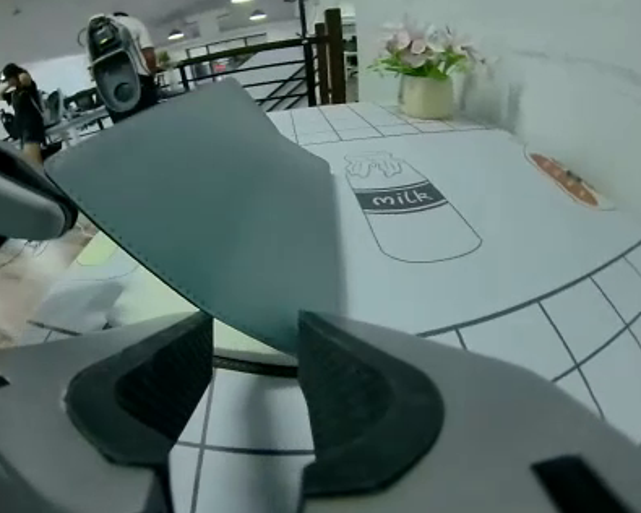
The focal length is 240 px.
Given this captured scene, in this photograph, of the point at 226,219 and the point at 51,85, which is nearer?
the point at 226,219

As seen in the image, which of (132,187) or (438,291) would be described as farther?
(438,291)

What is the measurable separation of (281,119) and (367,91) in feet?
3.088

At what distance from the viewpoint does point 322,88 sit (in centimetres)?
232.1

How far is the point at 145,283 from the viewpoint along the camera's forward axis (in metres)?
0.165

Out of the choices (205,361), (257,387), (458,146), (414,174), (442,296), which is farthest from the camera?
(458,146)

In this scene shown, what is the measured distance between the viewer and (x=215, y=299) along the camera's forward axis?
0.101 m

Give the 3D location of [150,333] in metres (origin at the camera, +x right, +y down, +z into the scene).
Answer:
(-0.058, 0.031, 0.075)

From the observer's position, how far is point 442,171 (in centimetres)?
27.9

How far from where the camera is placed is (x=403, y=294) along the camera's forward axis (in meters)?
0.168

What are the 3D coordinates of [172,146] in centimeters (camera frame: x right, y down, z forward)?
(-6.9, -5.0, 9.2)

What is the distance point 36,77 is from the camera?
187.3cm

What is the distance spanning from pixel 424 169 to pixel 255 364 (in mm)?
270

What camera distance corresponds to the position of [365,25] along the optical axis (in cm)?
88.0

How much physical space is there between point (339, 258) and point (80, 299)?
0.215m

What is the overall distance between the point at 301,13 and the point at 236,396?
2.524m

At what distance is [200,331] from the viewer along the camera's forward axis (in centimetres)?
9.8

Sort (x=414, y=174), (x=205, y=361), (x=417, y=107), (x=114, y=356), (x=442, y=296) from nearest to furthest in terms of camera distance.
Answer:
(x=114, y=356) < (x=205, y=361) < (x=442, y=296) < (x=414, y=174) < (x=417, y=107)

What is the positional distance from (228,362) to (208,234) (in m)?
0.076

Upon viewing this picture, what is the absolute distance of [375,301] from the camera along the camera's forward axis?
0.164 metres

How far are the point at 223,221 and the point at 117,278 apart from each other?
13.8 centimetres

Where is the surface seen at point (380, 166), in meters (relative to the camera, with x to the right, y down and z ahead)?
(0.077, -0.107, 0.293)

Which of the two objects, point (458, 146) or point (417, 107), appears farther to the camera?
point (417, 107)
